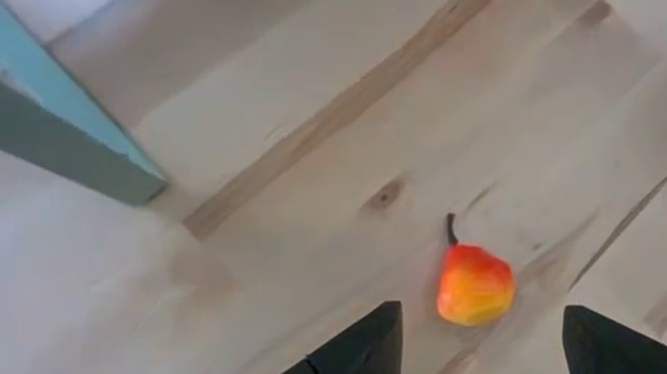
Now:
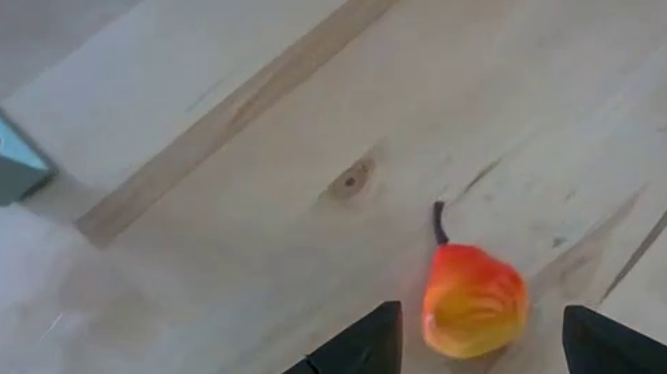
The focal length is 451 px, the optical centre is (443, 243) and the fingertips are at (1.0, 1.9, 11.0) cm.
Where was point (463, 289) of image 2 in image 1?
[468, 277]
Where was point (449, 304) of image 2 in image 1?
[458, 287]
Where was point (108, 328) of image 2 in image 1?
[203, 302]
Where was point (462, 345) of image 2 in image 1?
[467, 317]
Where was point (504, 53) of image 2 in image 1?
[500, 104]
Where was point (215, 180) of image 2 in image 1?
[286, 192]
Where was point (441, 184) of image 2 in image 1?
[453, 201]
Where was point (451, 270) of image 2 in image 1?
[460, 263]
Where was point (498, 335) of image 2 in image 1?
[493, 312]
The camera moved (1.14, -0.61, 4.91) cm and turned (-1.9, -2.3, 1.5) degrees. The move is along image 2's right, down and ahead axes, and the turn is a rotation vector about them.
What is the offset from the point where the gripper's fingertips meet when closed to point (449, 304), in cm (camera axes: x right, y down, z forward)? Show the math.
Same point in image 1: (458, 287)
Lens distortion: small
Corrected for the turn = (458, 287) rotated by (1.9, 2.3, -1.5) degrees = (477, 271)
Shift in y = 271 - 304 = -33 px
Pixels from centre = 271 - 243 = 28 px
Depth = (focal length * move down - pixels from centre * move ahead) / shift = (451 * (-0.61) - 28 * 4.91) / (-33) = (-275.11 - 137.48) / (-33) = -412.59 / (-33) = 12.5 cm
Right of the camera = (x - centre x) * depth / focal length = (449 - 443) * 12.5 / 451 = 0.2 cm
Down from the camera = (y - centre y) * depth / focal length = (304 - 243) * 12.5 / 451 = 1.7 cm
From the fingertips = (right, down, depth) - fingertips = (0.2, 1.7, 12.5) - (1.0, 1.9, 11.0) = (-0.8, -0.2, 1.5) cm
Between the fingers? no
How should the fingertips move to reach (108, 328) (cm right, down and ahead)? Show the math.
Same point in image 1: (203, 302)
Lens distortion: small
Corrected for the turn = (203, 302) rotated by (1.9, 2.3, -1.5) degrees = (228, 292)
Shift in x = 228 - 108 = 120 px
Pixels from centre = 228 - 443 = -215 px
Depth = (focal length * move right - pixels from centre * move ahead) / shift = (451 * 1.14 - (-215) * 4.91) / 120 = (514.14 - (-1055.65)) / 120 = 1569.79 / 120 = 13.1 cm
Right of the camera ≈ -9.9 cm
Down from the camera ≈ 2.5 cm
From the fingertips = (right, down, depth) - fingertips = (-9.9, 2.5, 13.1) - (1.0, 1.9, 11.0) = (-10.9, 0.6, 2.1) cm
Between the fingers? no
